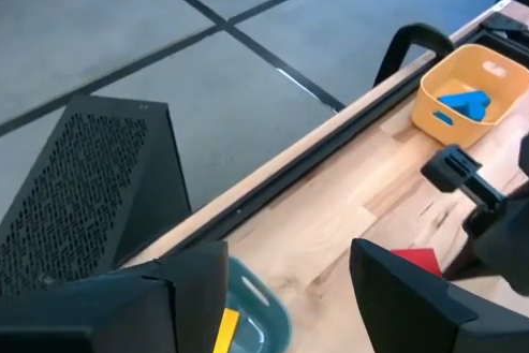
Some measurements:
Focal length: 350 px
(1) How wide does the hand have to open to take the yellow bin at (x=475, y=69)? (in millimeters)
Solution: 116 mm
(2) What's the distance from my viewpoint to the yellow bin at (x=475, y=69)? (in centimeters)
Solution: It's 50.2 cm away.
